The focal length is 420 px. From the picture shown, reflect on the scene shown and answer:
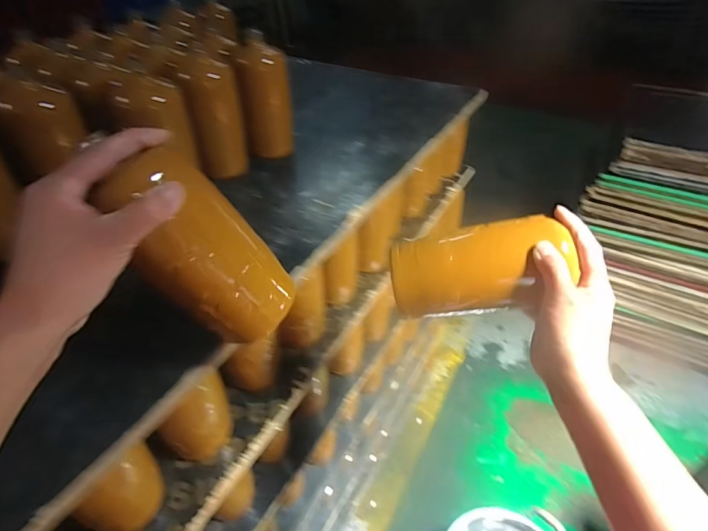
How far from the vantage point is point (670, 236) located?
135.8 centimetres

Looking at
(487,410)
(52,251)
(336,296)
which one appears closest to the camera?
(52,251)

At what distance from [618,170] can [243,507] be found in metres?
1.364

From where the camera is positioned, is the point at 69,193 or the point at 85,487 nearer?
the point at 69,193

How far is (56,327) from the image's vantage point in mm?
242

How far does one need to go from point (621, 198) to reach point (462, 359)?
0.789m

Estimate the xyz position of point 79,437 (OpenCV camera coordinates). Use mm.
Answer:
(-220, 137, 342)

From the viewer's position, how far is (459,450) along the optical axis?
1.408 m

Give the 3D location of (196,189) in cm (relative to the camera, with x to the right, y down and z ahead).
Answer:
(-12.3, -5.9, 32.0)

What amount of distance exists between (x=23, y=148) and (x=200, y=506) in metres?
0.459

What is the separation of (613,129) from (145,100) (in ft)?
5.030

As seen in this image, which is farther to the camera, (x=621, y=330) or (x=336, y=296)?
(x=621, y=330)

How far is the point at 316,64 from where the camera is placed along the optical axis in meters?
1.101

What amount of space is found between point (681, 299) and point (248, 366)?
5.062 ft

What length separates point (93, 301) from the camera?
0.833 feet

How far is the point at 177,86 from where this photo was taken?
50.7cm

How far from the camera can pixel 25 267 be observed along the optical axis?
0.229 metres

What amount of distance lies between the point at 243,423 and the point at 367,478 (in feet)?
2.747

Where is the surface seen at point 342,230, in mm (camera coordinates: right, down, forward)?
(-15, -47, 545)

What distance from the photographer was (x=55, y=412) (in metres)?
0.348

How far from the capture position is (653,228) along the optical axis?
4.467 ft

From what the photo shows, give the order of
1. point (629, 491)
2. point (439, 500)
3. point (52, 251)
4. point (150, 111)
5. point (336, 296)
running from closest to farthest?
point (52, 251), point (629, 491), point (150, 111), point (336, 296), point (439, 500)

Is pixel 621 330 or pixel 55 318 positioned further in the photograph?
pixel 621 330
